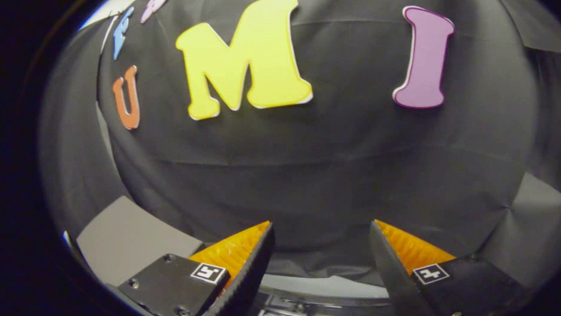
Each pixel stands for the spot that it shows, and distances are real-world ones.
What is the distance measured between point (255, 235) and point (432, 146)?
0.441 m

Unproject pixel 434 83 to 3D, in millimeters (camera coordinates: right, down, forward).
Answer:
(306, -179, 270)

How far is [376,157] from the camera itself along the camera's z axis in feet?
1.346

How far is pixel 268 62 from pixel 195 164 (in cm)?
45.3

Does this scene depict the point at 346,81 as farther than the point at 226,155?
No

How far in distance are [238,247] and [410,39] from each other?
448mm

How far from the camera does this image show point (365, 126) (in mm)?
376

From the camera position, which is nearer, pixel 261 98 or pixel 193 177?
pixel 261 98

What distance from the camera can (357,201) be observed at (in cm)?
50.0

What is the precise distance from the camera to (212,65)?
1.242 ft

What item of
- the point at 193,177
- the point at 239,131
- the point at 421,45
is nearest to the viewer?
the point at 421,45

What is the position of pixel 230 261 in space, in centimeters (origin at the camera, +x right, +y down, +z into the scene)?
(-3.3, 6.8, 9.4)

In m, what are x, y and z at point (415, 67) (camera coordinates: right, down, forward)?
(0.256, -0.209, 0.267)

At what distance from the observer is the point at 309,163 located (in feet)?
1.543

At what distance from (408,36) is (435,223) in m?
0.625

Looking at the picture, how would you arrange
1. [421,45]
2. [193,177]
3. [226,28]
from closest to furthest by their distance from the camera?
[421,45]
[226,28]
[193,177]

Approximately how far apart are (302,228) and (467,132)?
0.618 m

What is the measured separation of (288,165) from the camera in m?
0.492

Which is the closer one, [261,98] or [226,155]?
[261,98]

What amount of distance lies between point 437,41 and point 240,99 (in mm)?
458

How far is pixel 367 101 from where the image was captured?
344 mm

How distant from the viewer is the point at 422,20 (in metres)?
0.198

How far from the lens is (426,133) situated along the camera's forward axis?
337 millimetres
